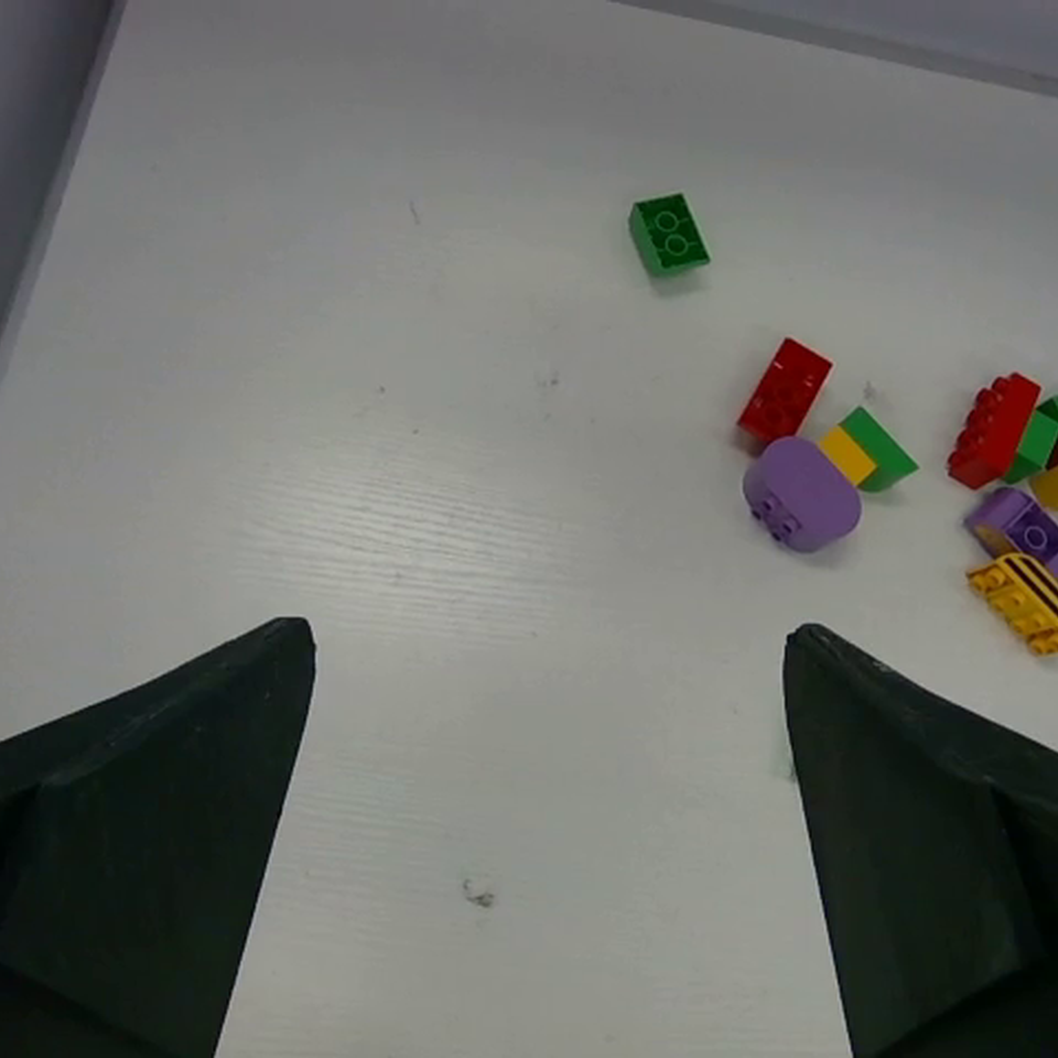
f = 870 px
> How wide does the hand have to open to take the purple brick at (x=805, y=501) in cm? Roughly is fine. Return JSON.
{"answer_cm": 6}
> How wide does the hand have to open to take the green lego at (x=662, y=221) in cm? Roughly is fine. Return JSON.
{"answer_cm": 4}
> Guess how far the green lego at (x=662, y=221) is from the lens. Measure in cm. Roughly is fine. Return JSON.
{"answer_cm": 50}
